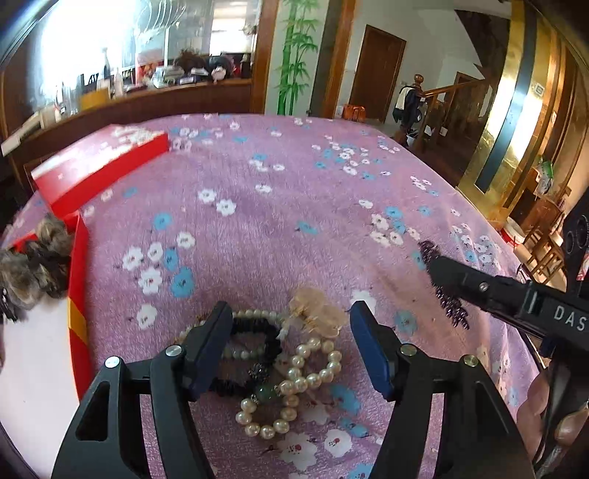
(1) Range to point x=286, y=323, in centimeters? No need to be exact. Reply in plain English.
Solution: About 16 cm from the camera.
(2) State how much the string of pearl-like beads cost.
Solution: Can't tell from the photo
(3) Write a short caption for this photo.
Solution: A robotic gripper reaches towards beaded and dark hair accessories on a flowery tablecloth.
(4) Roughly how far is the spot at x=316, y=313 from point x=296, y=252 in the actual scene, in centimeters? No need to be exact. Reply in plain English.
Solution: approx 6 cm
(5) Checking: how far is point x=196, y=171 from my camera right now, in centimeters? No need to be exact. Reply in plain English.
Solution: 29 cm from the camera.
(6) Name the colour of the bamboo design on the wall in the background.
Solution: Green
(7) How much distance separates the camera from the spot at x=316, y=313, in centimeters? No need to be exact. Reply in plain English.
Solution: 16 cm, roughly.
